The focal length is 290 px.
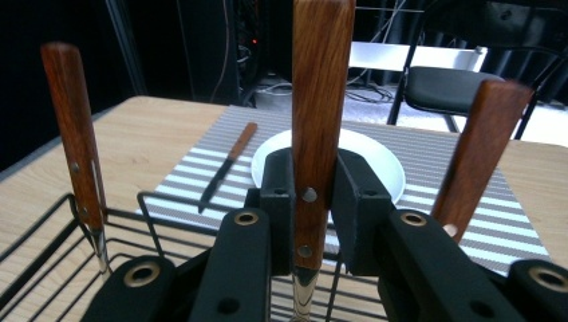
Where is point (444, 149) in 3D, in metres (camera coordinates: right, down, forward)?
(0.253, -0.017, 0.456)

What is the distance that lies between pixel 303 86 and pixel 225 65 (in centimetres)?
156.9

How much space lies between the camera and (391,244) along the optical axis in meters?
0.068

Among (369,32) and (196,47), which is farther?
(369,32)

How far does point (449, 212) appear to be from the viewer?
122 mm

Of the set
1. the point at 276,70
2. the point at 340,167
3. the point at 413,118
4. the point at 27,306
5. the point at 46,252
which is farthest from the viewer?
the point at 276,70

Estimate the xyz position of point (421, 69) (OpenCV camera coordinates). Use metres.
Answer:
(0.599, -0.398, 1.261)

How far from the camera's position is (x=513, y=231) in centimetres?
32.7

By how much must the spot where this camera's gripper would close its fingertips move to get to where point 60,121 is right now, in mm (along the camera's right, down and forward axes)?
(-121, -26, 33)

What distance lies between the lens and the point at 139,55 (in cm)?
134.7

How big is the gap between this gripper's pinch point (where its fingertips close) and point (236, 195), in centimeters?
26.9

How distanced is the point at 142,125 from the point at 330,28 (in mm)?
502

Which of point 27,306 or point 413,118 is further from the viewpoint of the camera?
point 413,118

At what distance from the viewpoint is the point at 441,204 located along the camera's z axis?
12.4 centimetres

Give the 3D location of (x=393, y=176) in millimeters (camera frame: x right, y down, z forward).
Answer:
(146, 21, 387)

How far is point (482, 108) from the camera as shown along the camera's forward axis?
108mm

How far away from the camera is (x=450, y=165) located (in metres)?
0.121

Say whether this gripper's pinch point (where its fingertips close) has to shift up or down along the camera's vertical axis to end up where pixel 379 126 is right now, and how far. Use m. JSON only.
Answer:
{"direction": "up", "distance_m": 0.066}

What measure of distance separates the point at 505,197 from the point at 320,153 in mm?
398

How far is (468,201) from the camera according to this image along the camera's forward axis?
0.390ft

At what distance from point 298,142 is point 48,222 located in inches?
14.62

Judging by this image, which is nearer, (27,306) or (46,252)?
(46,252)

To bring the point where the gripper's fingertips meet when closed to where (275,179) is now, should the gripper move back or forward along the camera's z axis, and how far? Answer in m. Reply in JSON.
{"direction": "back", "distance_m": 0.031}

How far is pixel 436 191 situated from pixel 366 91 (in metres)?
1.882

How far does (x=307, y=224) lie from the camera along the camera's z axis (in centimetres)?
9.7

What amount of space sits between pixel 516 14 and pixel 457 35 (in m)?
0.144

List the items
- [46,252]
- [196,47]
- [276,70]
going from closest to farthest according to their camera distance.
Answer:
[46,252] < [196,47] < [276,70]
